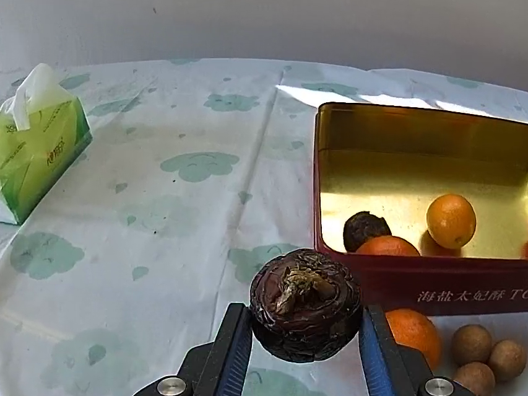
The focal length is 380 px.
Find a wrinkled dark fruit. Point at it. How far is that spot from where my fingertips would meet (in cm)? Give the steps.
Where the fingertips would meet: at (303, 313), depth ≈ 13.1 cm
Wrinkled dark fruit: at (306, 305), depth ≈ 11.1 cm
Ahead = object depth - fingertip depth = 11.1 - 13.1 = -2.0 cm
Right of the fingertips ≈ 0.1 cm
Down from the fingertips ≈ -0.8 cm
Distance = √(ahead² + right² + down²) = √((-2.0)² + 0.1² + (-0.8)²) = 2.2 cm
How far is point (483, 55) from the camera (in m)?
0.589
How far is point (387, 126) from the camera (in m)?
0.329
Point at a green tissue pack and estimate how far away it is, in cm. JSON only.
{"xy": [38, 132], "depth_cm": 27.8}
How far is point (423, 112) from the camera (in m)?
0.319
